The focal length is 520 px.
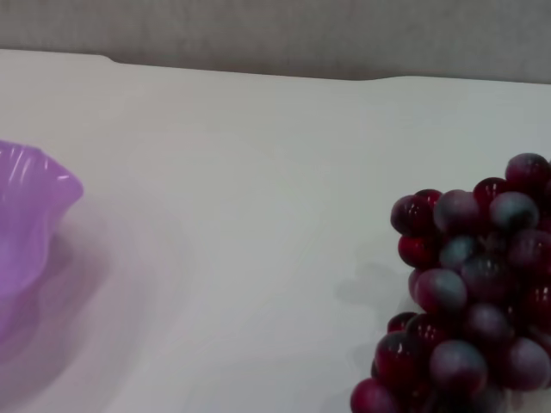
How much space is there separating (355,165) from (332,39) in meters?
0.223

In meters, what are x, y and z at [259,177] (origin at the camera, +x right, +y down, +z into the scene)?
(-0.016, -0.022, 0.381)

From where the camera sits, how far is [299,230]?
12.63 inches

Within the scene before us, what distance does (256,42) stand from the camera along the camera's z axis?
59.1 centimetres

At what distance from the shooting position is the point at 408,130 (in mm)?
430

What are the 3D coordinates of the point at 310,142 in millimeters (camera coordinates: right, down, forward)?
(24, -53, 423)

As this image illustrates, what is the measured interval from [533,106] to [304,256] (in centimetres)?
28.0

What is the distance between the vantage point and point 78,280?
29.4 cm

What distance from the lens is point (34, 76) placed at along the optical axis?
62.8 centimetres

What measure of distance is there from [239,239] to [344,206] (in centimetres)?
7.4

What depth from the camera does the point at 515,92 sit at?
482 mm

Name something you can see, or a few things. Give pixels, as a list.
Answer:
- grapes (473,292)

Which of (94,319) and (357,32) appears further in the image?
(357,32)

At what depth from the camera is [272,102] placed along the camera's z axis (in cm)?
50.3

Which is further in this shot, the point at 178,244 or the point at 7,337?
the point at 178,244

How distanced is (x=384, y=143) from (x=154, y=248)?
0.658ft

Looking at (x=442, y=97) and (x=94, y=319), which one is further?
(x=442, y=97)

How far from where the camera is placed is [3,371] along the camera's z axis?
9.47 inches
